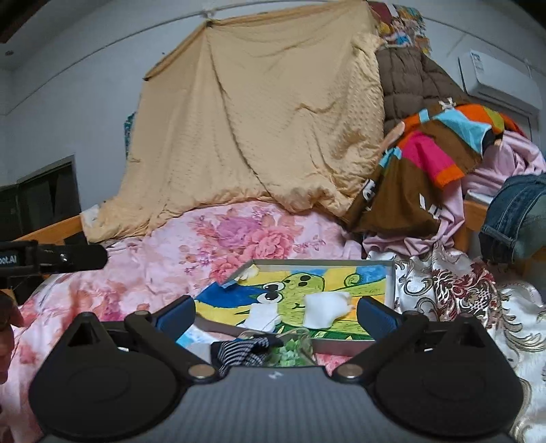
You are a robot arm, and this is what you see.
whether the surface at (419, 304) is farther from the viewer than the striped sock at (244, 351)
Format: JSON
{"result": true}
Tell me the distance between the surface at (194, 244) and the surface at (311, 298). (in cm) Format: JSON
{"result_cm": 44.1}
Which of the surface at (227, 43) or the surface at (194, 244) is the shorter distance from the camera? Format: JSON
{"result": "surface at (194, 244)"}
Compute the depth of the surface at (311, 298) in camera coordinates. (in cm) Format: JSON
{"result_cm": 41.2}
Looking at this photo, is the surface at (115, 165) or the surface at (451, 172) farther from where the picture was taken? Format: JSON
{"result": "surface at (115, 165)"}
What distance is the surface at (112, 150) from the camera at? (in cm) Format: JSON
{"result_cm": 123.0}
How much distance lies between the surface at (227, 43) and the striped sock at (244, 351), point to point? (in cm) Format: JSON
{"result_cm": 137.7}
